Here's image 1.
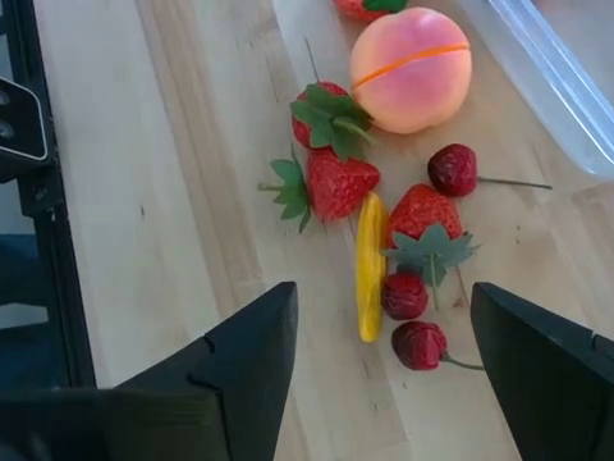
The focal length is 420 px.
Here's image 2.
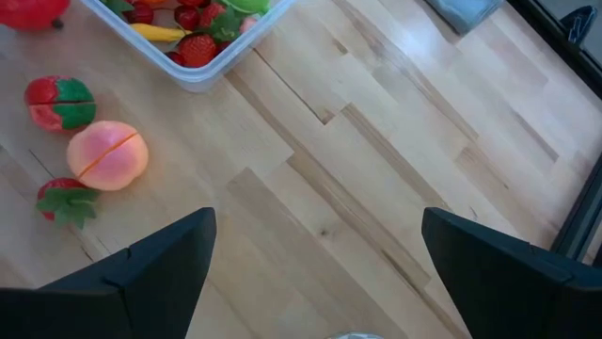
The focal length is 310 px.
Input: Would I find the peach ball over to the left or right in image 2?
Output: left
